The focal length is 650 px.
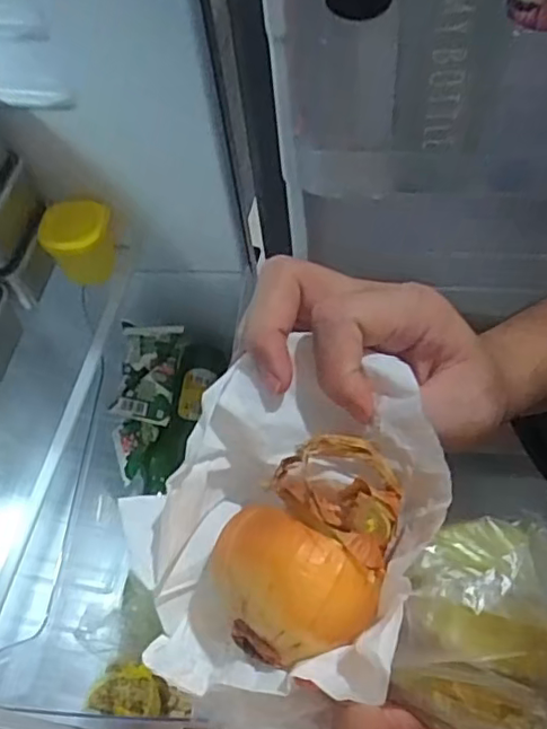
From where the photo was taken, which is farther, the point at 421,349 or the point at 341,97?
the point at 341,97

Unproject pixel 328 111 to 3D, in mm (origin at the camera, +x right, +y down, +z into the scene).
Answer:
(41, -176, 502)

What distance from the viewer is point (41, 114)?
616mm

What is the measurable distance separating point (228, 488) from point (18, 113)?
455 mm

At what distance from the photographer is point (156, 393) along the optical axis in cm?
76.0

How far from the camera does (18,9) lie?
0.55 meters

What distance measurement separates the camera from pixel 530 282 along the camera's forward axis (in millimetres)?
682

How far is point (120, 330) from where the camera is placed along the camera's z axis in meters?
0.77

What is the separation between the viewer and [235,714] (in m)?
0.27

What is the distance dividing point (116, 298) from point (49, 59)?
0.24 metres

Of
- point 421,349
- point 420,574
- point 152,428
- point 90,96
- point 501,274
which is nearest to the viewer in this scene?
point 420,574

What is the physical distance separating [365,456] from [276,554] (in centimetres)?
5.9

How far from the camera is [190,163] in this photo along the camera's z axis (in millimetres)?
639

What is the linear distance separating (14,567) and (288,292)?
640 millimetres

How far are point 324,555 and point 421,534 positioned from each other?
0.156ft

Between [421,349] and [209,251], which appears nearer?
[421,349]

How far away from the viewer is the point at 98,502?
80.0 cm

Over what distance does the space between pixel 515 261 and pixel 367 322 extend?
0.45 metres

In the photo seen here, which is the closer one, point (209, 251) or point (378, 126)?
point (378, 126)

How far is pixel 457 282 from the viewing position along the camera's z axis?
699 millimetres

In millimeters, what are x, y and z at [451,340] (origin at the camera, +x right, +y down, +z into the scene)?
(78, -8, 284)

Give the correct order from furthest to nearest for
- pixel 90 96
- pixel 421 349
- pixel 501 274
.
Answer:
pixel 501 274, pixel 90 96, pixel 421 349

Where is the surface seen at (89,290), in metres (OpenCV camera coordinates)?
(-0.195, -0.071, 0.725)
